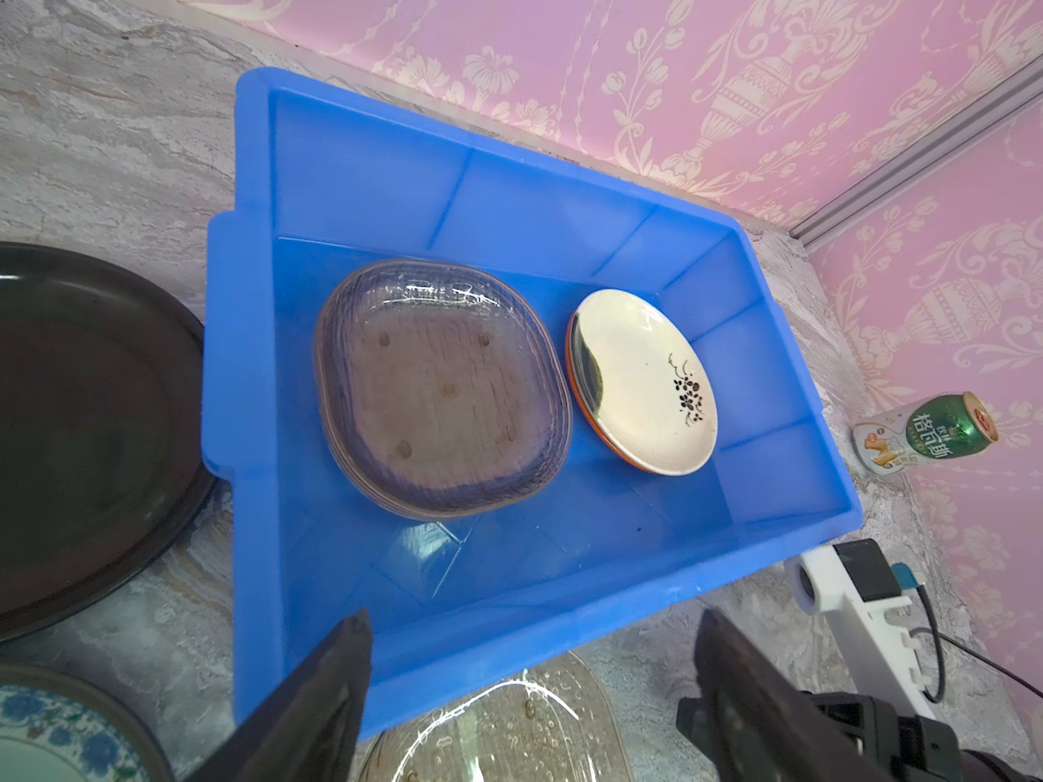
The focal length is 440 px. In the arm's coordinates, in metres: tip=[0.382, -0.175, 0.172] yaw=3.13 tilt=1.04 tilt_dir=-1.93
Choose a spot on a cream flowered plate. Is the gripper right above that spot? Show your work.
Cream flowered plate: at (637, 373)
Spot straight below the gripper: (366, 635)
Gap right in the picture ≈ 0.183 m
Gap up in the picture ≈ 0.177 m
Picture right, in the arm's axes = (cos(yaw), sin(yaw)) = (cos(3.13), sin(3.13)) = (-1.000, 0.012)
Picture up, in the arm's axes = (-sin(yaw), cos(yaw)) = (-0.012, -1.000)
Move = gap right × picture right + gap up × picture up = 0.183 × (-1.000, 0.012) + 0.177 × (-0.012, -1.000) = (-0.185, -0.175) m
New position = tip + move = (0.382, -0.175) + (-0.185, -0.175) = (0.197, -0.350) m
Distance to move = √((-0.185)² + (-0.175)²) = 0.255 m
Lined up (within 0.02 m)? 0.255 ≥ 0.02, so no
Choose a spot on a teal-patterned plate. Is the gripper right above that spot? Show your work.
Teal-patterned plate: at (15, 723)
Spot straight below the gripper: (366, 635)
Gap right in the picture ≈ -0.114 m
Gap up in the picture ≈ -0.024 m
Picture right, in the arm's axes = (cos(yaw), sin(yaw)) = (cos(3.13), sin(3.13)) = (-1.000, 0.012)
Picture up, in the arm's axes = (-sin(yaw), cos(yaw)) = (-0.012, -1.000)
Move = gap right × picture right + gap up × picture up = -0.114 × (-1.000, 0.012) + (-0.024) × (-0.012, -1.000) = (0.114, 0.023) m
New position = tip + move = (0.382, -0.175) + (0.114, 0.023) = (0.496, -0.152) m
Distance to move = √(0.114² + 0.023²) = 0.116 m
Lined up (within 0.02 m)? 0.116 ≥ 0.02, so no
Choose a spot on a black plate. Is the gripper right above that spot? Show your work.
Black plate: at (63, 479)
Spot straight below the gripper: (366, 635)
Gap right in the picture ≈ -0.130 m
Gap up in the picture ≈ 0.053 m
Picture right, in the arm's axes = (cos(yaw), sin(yaw)) = (cos(3.13), sin(3.13)) = (-1.000, 0.012)
Picture up, in the arm's axes = (-sin(yaw), cos(yaw)) = (-0.012, -1.000)
Move = gap right × picture right + gap up × picture up = -0.130 × (-1.000, 0.012) + 0.053 × (-0.012, -1.000) = (0.129, -0.055) m
New position = tip + move = (0.382, -0.175) + (0.129, -0.055) = (0.511, -0.230) m
Distance to move = √(0.129² + (-0.055)²) = 0.140 m
Lined up (within 0.02 m)? 0.140 ≥ 0.02, so no
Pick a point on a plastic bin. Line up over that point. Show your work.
Plastic bin: at (363, 183)
Spot straight below the gripper: (366, 635)
Gap right in the picture ≈ -0.049 m
Gap up in the picture ≈ 0.205 m
Picture right, in the arm's axes = (cos(yaw), sin(yaw)) = (cos(3.13), sin(3.13)) = (-1.000, 0.012)
Picture up, in the arm's axes = (-sin(yaw), cos(yaw)) = (-0.012, -1.000)
Move = gap right × picture right + gap up × picture up = -0.049 × (-1.000, 0.012) + 0.205 × (-0.012, -1.000) = (0.047, -0.206) m
New position = tip + move = (0.382, -0.175) + (0.047, -0.206) = (0.429, -0.381) m
Distance to move = √(0.047² + (-0.206)²) = 0.211 m
Already lined up (within 0.02 m)? 0.211 ≥ 0.02, so no
